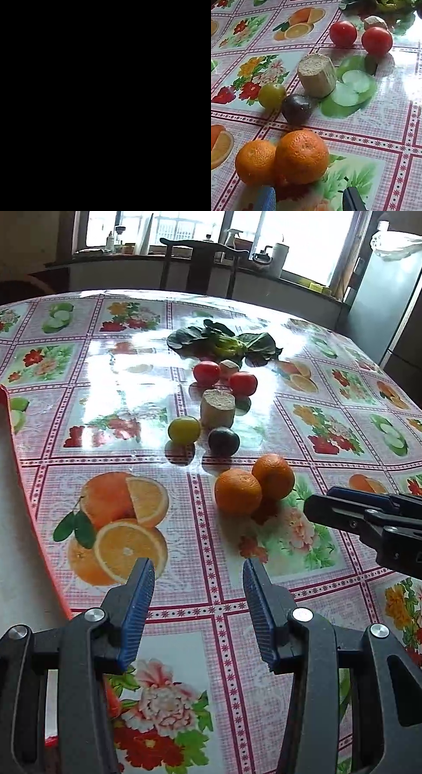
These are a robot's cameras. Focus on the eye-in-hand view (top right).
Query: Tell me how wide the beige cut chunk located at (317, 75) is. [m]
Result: 0.033 metres
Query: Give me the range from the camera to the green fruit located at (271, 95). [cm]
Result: 20.8 centimetres
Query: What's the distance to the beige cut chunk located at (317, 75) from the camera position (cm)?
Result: 19.5 centimetres
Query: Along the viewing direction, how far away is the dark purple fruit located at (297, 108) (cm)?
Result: 18.6 centimetres
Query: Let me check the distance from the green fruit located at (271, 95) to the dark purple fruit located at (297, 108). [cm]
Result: 3.7 centimetres
